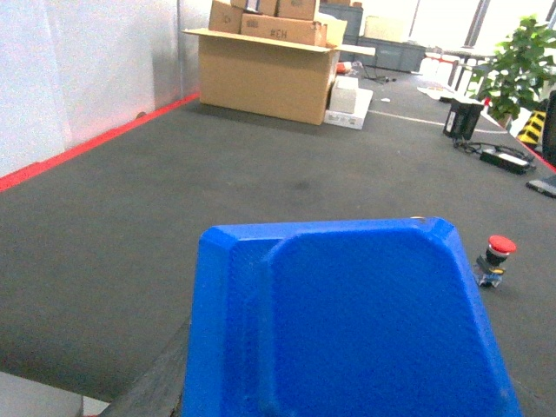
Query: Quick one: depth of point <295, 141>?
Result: The z-distance from the camera to point <295, 141> is 107.6cm.
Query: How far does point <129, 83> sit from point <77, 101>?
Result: As the crow flies, point <77, 101> to point <129, 83> is 21.2cm.
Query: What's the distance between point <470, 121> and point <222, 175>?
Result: The distance from point <470, 121> to point <222, 175> is 98.5cm.
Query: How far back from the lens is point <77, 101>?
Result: Measured from the camera, point <77, 101> is 85.0cm away.
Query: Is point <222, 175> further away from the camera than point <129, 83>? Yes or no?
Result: No.
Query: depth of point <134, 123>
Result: Point <134, 123> sits 105.5cm from the camera.
